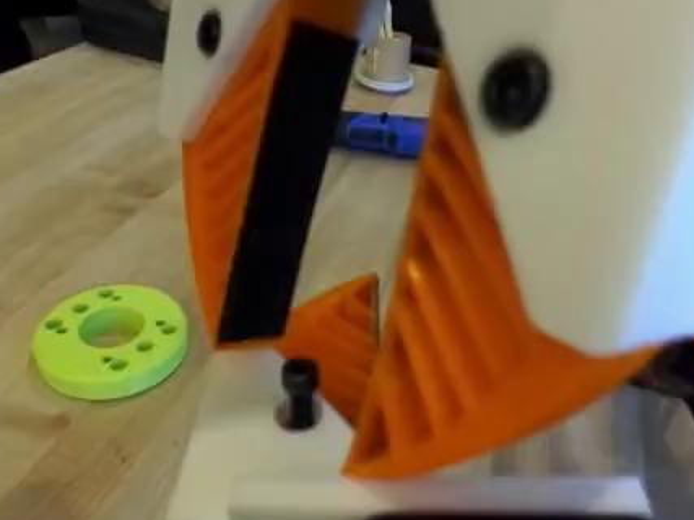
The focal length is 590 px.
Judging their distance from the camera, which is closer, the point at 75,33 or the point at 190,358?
the point at 190,358

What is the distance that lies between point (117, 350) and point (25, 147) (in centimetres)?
34.6

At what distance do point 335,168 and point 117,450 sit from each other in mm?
377

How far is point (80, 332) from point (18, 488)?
0.324 ft

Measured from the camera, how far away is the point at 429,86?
0.85 m

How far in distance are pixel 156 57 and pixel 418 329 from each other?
0.82 m

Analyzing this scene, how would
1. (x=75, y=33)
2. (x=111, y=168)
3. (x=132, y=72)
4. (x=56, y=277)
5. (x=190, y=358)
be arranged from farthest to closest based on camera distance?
(x=75, y=33), (x=132, y=72), (x=111, y=168), (x=56, y=277), (x=190, y=358)

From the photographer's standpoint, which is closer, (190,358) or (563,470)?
(563,470)

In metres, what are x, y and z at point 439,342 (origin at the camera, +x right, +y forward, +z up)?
(0.017, 0.104, -0.015)

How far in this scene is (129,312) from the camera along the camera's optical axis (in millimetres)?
393

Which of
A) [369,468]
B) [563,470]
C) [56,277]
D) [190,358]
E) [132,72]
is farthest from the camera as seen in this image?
[132,72]

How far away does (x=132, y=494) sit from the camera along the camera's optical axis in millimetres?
306

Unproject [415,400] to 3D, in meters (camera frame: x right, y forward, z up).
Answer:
(0.013, 0.113, -0.027)

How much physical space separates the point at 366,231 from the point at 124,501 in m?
0.30

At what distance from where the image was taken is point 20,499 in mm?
301

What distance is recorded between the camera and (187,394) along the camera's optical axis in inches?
14.28

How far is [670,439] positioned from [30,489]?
1.204 ft

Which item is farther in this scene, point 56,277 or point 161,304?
point 56,277

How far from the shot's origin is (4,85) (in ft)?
2.38

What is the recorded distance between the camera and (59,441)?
0.33 metres

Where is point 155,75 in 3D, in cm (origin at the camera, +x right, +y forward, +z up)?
(-25.0, 79.1, 24.1)

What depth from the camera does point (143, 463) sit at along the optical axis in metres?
0.32

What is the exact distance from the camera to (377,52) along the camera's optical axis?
78.7 centimetres
